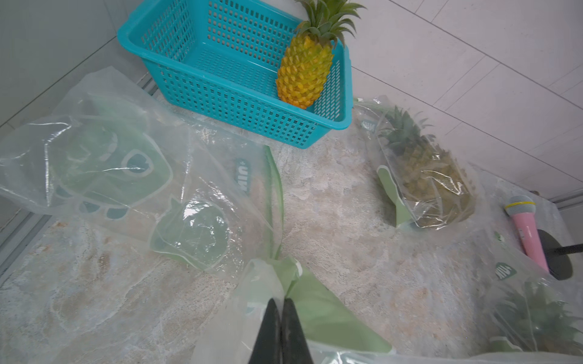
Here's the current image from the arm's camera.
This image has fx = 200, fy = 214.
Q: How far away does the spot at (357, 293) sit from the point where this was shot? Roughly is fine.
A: 0.31 m.
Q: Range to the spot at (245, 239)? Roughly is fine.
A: 0.29 m.
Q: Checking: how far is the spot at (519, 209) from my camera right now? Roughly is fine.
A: 0.49 m.
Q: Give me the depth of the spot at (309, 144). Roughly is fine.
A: 0.38 m.
